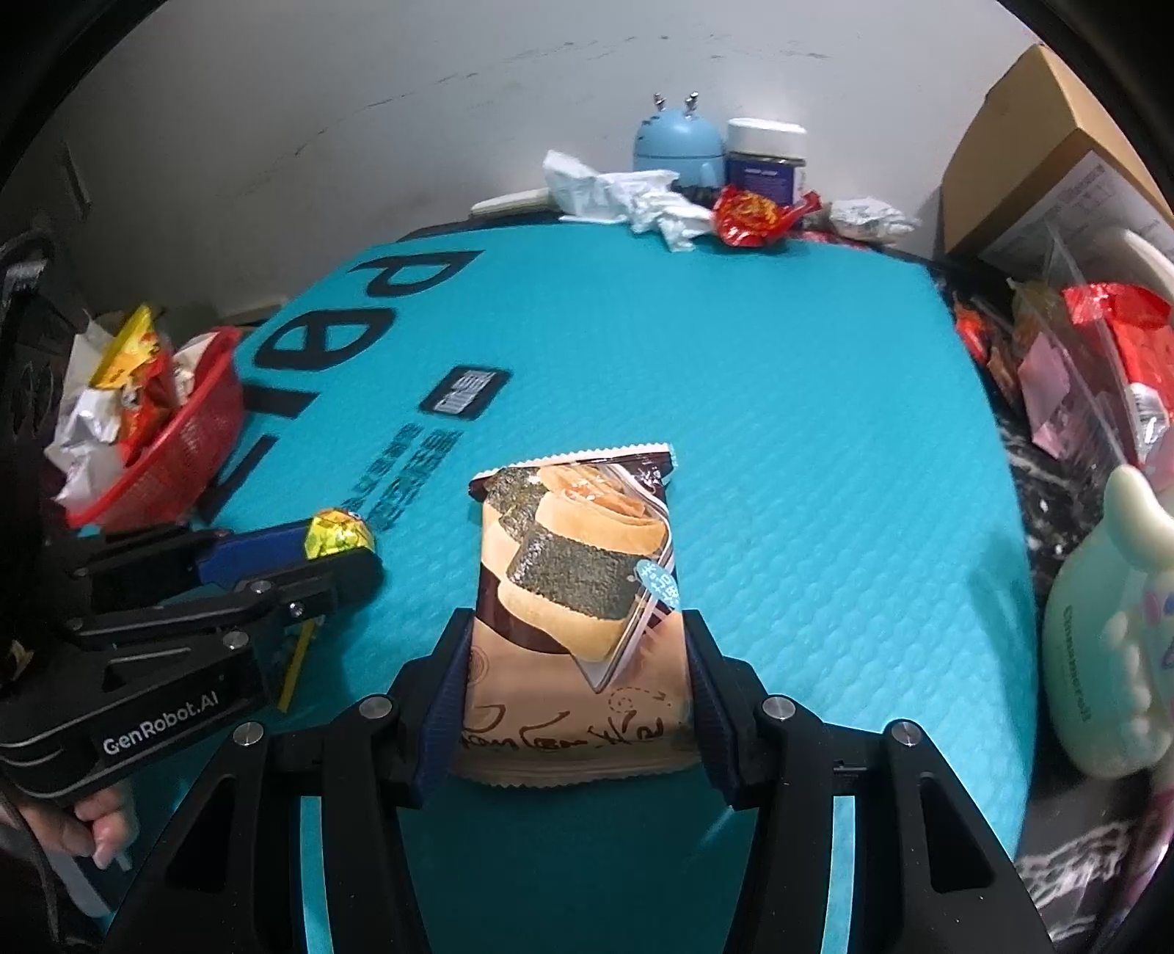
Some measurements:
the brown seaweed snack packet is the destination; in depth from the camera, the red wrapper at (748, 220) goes closer
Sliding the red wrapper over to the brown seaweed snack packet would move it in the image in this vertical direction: down.
